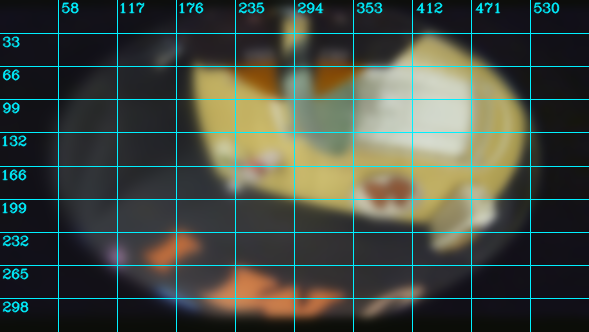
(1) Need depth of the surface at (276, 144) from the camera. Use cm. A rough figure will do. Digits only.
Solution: 45
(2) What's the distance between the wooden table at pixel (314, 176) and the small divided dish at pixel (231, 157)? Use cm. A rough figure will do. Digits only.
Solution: 29
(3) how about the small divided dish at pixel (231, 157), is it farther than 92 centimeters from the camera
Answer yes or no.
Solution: no
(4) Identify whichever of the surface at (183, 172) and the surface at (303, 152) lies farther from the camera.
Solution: surface at (183, 172)
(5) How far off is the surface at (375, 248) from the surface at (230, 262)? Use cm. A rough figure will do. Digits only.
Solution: 39
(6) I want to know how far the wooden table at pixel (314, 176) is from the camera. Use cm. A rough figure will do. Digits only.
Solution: 45
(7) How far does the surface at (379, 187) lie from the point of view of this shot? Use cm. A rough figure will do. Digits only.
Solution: 37
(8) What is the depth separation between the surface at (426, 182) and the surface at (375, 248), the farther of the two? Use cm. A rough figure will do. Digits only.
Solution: 5
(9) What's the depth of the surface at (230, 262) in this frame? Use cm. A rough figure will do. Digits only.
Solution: 34
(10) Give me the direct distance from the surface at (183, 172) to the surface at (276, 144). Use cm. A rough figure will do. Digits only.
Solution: 50
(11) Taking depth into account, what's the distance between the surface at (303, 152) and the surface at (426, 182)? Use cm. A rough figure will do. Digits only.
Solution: 33
